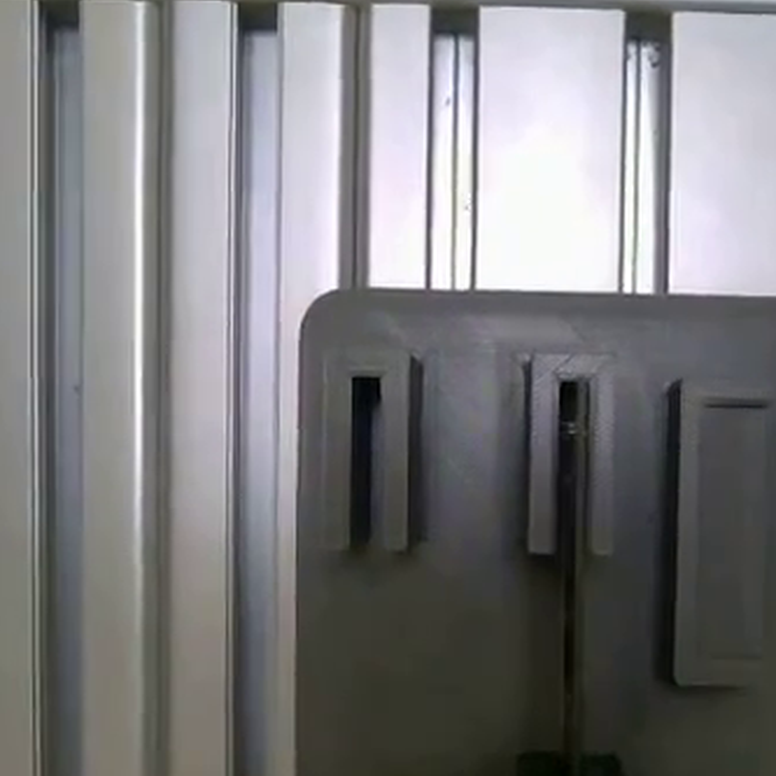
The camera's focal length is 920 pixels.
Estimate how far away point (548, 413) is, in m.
0.172
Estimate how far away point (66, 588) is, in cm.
19.0
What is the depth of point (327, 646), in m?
0.185
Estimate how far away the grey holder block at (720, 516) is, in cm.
17.9
